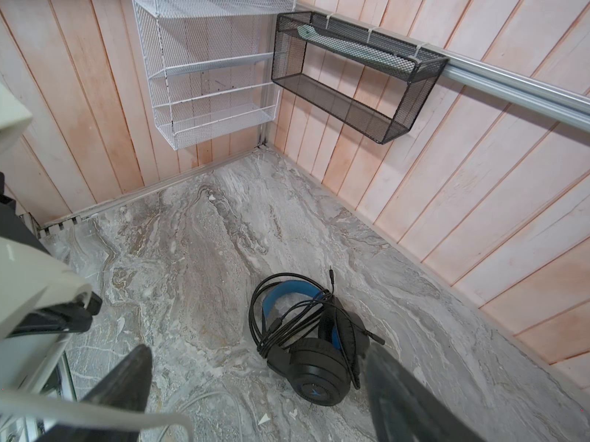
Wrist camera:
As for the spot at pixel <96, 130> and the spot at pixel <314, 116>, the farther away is the spot at pixel <314, 116>.
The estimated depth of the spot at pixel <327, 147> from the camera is 77.2 cm.
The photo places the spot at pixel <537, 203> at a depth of 51.6 cm.
